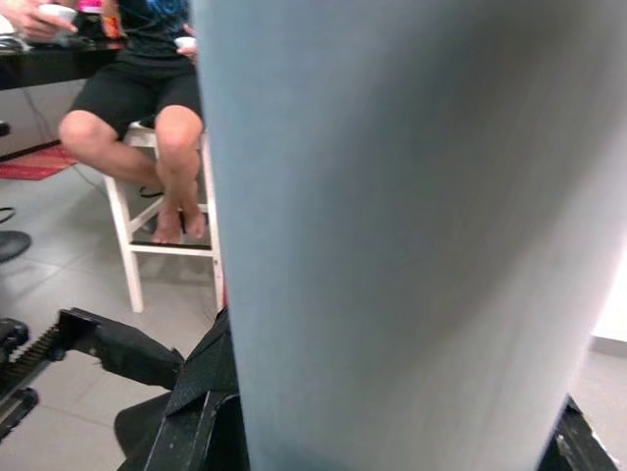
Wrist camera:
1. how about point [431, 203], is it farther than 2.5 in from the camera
Nope.
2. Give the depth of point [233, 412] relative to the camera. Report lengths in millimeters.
64 mm.
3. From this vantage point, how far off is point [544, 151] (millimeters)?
42 mm.
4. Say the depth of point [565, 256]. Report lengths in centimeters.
5 cm.
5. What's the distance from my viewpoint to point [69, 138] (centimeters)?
104 cm.
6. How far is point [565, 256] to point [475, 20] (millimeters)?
29 mm.
